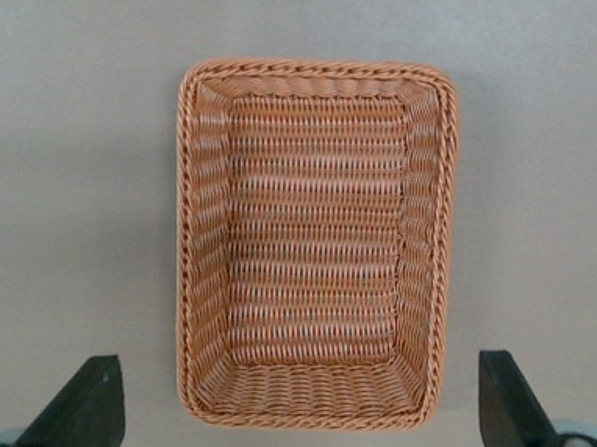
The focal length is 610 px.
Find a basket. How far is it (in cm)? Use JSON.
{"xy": [318, 164], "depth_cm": 58.5}
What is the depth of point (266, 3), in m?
0.569
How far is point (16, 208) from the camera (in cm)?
59.2
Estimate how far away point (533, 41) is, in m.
0.572
